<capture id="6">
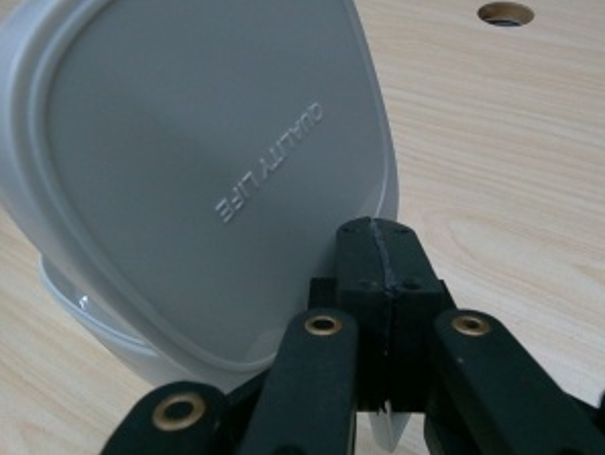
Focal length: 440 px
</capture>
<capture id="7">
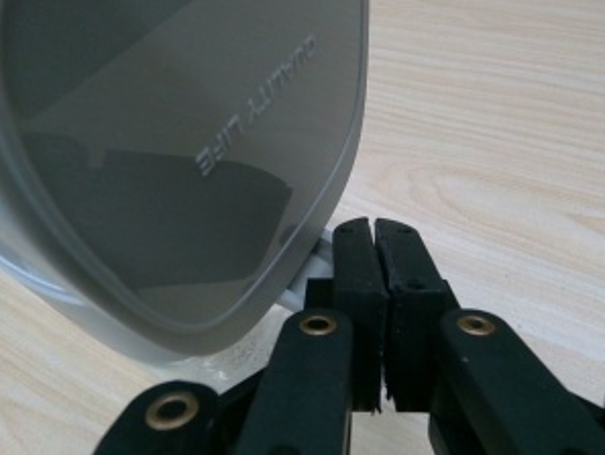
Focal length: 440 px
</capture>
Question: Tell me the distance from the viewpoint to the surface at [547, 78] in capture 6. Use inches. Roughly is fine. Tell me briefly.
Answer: Estimated at 13 inches.

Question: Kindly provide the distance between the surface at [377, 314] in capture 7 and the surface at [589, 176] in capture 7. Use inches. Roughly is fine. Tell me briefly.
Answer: It's about 8 inches.

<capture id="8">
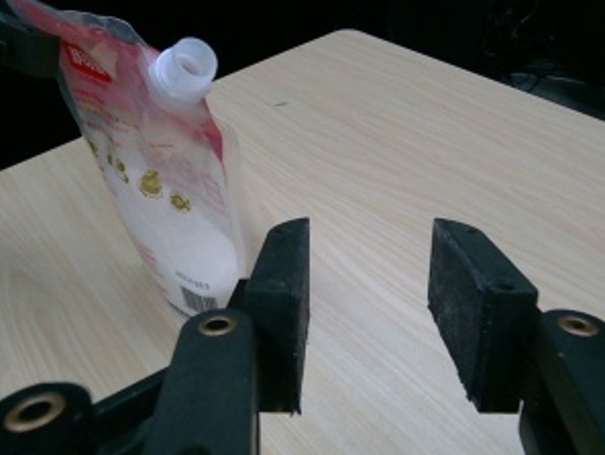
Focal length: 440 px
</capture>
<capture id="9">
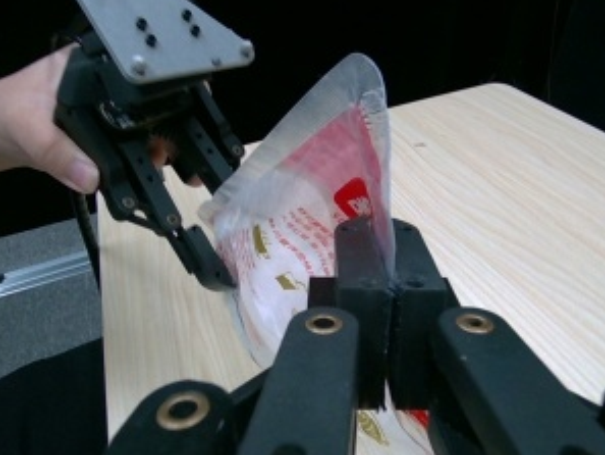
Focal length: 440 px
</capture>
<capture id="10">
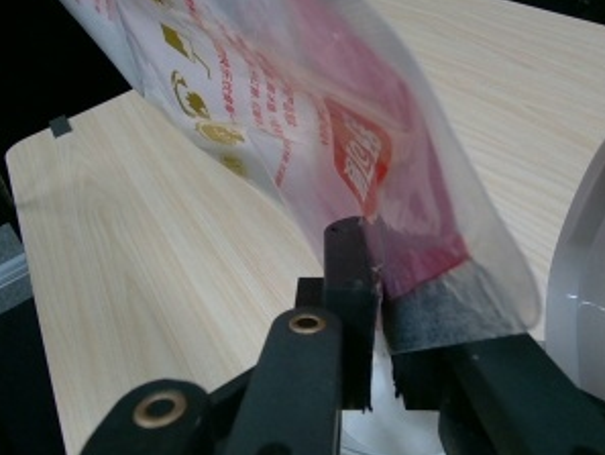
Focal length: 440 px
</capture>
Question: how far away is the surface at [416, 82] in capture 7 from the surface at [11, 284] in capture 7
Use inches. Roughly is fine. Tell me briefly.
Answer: roughly 11 inches

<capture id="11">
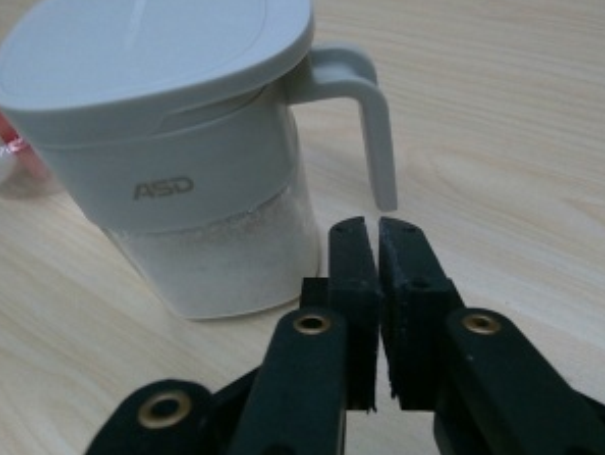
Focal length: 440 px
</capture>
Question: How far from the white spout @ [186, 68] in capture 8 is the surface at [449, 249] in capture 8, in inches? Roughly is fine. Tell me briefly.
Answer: Close to 5 inches.

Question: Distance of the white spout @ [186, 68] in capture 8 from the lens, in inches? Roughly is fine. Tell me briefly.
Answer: The depth is 7 inches.

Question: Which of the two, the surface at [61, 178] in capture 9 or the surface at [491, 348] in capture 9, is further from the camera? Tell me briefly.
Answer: the surface at [61, 178] in capture 9

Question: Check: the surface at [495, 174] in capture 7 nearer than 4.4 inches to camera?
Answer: nope

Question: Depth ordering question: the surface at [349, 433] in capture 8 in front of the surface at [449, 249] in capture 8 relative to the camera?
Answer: nope

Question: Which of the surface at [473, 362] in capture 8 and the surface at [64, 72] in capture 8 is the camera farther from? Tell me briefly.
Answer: The farther one is the surface at [64, 72] in capture 8.

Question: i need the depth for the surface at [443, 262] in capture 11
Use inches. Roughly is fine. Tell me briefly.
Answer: Somewhere near 8 inches.

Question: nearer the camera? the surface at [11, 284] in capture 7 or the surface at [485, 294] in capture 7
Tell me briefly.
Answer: I'd say the surface at [485, 294] in capture 7.

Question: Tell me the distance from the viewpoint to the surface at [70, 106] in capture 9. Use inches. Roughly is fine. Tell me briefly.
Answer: The camera is 8 inches from the surface at [70, 106] in capture 9.

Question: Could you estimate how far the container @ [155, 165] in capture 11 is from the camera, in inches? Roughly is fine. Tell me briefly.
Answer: Close to 5 inches.

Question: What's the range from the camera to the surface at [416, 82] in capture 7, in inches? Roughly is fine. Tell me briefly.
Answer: Estimated at 11 inches.

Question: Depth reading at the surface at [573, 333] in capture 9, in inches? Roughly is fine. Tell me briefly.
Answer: Estimated at 12 inches.

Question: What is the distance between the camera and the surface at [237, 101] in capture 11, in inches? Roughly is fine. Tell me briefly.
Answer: Estimated at 5 inches.

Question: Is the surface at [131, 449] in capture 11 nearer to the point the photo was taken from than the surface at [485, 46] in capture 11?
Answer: yep

